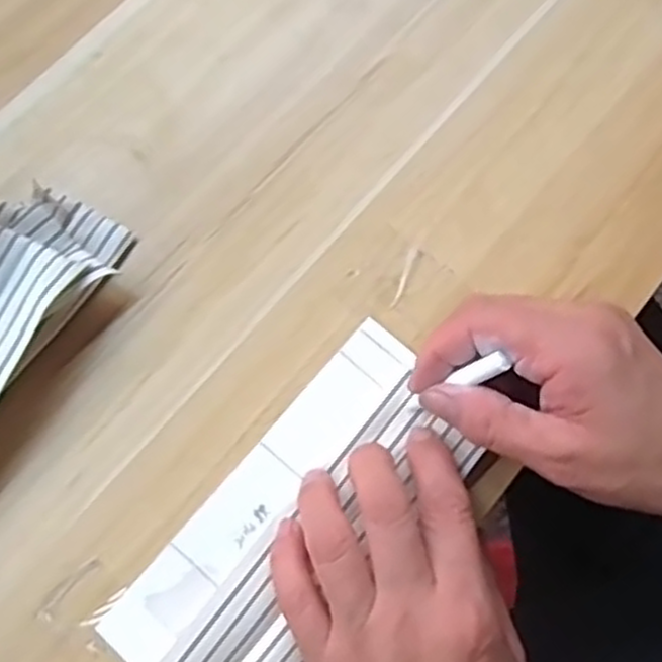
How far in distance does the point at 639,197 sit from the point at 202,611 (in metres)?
0.275

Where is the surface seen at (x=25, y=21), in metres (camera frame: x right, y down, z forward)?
(-0.162, -0.164, 0.401)

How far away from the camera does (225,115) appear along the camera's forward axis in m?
0.384

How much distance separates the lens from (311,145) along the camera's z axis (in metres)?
0.381

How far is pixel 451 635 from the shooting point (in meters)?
0.287

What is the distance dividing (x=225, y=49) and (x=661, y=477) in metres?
0.280

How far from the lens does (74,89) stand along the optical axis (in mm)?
388

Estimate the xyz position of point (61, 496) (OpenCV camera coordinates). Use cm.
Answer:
(-11.4, 7.0, 33.0)

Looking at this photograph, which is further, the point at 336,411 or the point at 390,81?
the point at 390,81

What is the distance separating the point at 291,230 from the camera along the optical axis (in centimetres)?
37.3

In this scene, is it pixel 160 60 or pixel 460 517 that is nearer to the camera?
pixel 460 517

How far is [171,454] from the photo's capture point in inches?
13.49

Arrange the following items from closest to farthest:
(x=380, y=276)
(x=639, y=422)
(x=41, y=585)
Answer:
(x=639, y=422), (x=41, y=585), (x=380, y=276)

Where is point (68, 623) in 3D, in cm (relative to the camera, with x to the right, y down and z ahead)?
(-10.8, 11.9, 32.3)

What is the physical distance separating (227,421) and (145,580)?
74mm

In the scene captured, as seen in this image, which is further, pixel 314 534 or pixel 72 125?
pixel 72 125

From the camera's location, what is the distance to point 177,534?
0.334 metres

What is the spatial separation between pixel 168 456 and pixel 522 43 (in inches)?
10.69

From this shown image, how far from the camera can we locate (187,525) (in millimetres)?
335

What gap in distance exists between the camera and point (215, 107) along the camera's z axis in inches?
15.15

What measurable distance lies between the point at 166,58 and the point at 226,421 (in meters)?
0.189

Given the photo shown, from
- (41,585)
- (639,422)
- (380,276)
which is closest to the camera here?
(639,422)

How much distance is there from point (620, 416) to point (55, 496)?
22.9cm
